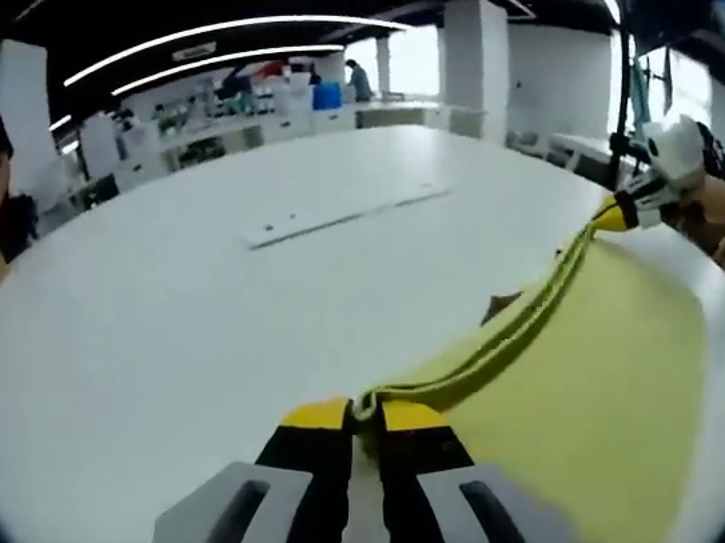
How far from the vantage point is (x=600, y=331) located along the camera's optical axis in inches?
6.13

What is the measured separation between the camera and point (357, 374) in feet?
0.499

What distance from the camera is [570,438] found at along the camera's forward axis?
0.100 m

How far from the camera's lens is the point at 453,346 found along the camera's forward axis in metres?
0.150

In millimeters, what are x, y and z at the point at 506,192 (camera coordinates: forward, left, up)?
(385, -221, 122)

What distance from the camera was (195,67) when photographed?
4062 millimetres

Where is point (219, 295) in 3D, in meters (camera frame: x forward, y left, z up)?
(0.210, 0.117, -0.019)

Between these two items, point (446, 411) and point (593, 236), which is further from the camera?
point (593, 236)

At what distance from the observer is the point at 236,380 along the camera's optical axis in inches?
5.78

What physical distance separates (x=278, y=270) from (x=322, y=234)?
0.068m

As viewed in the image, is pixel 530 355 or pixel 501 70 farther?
pixel 501 70

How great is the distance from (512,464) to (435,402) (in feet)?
0.172

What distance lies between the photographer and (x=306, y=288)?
0.215 m

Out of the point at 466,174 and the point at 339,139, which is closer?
the point at 466,174

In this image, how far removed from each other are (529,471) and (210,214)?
0.429 metres

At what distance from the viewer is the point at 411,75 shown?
4508 millimetres

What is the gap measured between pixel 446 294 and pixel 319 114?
2.221m
